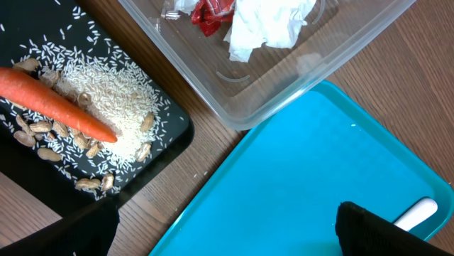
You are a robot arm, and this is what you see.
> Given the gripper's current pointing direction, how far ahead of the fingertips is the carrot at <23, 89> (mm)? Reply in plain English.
Measured along the approach axis, the fingertips are short of the carrot at <23, 89> by 149 mm.
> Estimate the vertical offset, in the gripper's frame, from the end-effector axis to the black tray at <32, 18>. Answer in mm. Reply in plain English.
In the end effector's frame, the vertical correction needed to align with the black tray at <32, 18> is 70 mm up.
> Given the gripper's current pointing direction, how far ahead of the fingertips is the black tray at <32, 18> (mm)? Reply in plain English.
Measured along the approach axis, the fingertips are short of the black tray at <32, 18> by 192 mm.
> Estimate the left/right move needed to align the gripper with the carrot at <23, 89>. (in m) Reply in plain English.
The lateral shift required before the jaws line up with the carrot at <23, 89> is 0.202 m to the left.
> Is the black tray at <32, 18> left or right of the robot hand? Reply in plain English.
In this image, the black tray at <32, 18> sits on the gripper's left.
